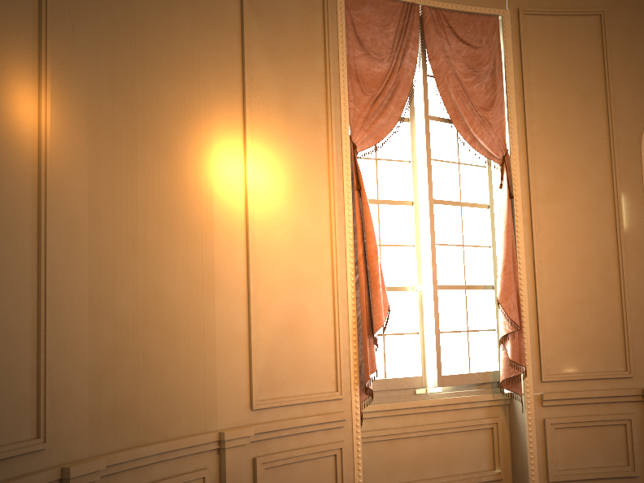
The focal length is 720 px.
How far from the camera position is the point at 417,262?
203 inches

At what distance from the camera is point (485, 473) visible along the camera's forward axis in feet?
16.8

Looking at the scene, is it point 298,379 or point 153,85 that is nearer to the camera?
point 153,85

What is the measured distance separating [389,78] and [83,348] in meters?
2.80

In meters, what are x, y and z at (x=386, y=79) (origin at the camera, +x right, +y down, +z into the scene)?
(0.44, -1.11, 4.96)

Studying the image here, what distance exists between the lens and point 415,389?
5.03 meters

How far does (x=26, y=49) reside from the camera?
3051mm

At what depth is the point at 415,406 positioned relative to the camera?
4.97 metres

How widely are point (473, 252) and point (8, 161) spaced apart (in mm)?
3388

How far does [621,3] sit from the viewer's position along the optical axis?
5467mm

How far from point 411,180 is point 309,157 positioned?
977mm

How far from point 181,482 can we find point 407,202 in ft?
8.33

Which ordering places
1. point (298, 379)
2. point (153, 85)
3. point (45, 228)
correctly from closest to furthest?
1. point (45, 228)
2. point (153, 85)
3. point (298, 379)

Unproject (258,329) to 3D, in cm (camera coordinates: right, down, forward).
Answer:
(-36, 51, 418)

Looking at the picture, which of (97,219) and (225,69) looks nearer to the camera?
(97,219)

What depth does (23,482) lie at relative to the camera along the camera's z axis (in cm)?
277

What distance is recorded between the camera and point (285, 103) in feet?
14.9

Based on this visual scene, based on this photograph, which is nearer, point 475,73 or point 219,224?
point 219,224

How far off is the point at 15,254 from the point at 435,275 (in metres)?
2.96

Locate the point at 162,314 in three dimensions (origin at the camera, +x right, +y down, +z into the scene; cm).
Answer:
(-79, 36, 366)

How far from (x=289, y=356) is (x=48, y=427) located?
5.35 ft

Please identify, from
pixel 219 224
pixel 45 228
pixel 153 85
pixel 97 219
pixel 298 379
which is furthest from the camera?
pixel 298 379

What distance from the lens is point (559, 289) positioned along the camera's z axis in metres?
5.19
